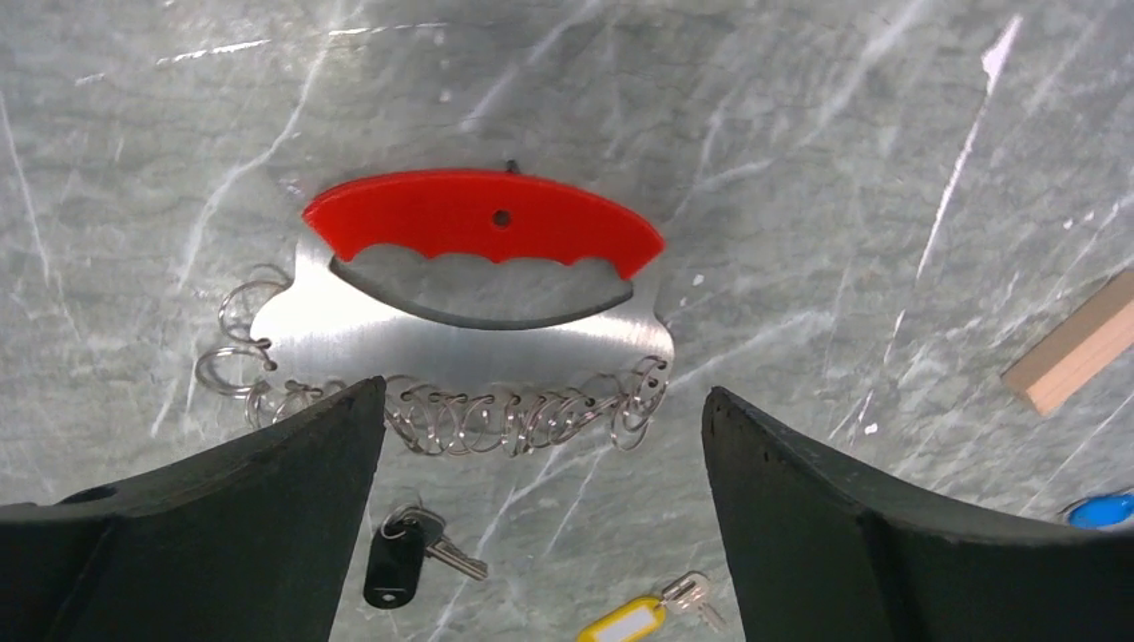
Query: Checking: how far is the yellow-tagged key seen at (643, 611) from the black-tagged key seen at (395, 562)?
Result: 0.127 meters.
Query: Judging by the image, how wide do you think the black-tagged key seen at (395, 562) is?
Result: 0.022 meters.
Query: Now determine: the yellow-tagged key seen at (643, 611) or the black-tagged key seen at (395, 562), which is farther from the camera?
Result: The yellow-tagged key.
